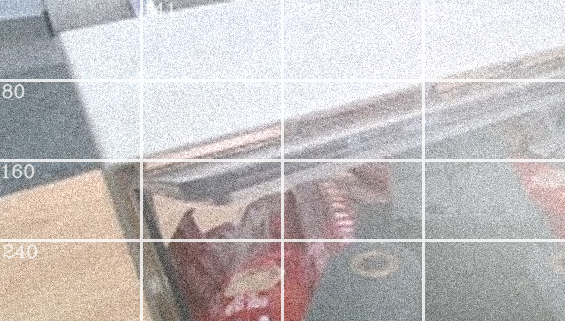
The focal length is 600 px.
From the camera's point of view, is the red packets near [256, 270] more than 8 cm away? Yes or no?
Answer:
Yes.
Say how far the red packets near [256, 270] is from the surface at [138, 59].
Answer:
The distance is about 6.9 cm.
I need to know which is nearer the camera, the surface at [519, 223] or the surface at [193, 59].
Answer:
The surface at [519, 223] is closer.
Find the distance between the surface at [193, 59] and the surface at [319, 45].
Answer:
About 3.8 cm.
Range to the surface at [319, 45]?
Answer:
Estimated at 18.8 cm.
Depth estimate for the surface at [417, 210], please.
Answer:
About 8.9 cm.
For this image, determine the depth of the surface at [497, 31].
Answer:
It's about 19.5 cm away.
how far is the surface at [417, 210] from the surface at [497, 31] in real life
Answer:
Estimated: 12.9 cm.
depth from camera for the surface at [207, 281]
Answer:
It's 18.9 cm away.
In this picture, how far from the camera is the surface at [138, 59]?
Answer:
Maybe 18.1 cm.
